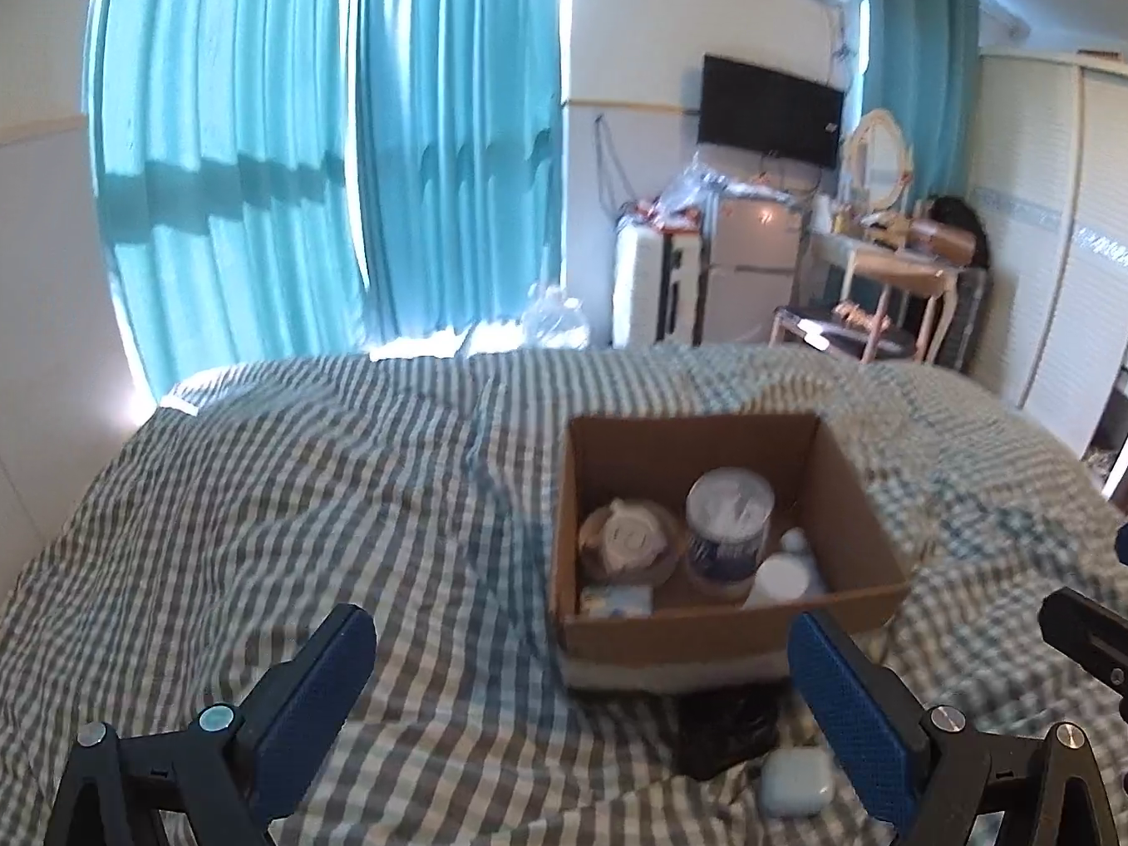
- Length of the can at (731,502) (centimetres)?
- 9 centimeters
- Report the depth value at the can at (731,502). I need it in centimetres.
- 35 centimeters
- Please give distance of the box at (699,641) from the can at (731,502). I need it in centimetres.
- 12 centimeters
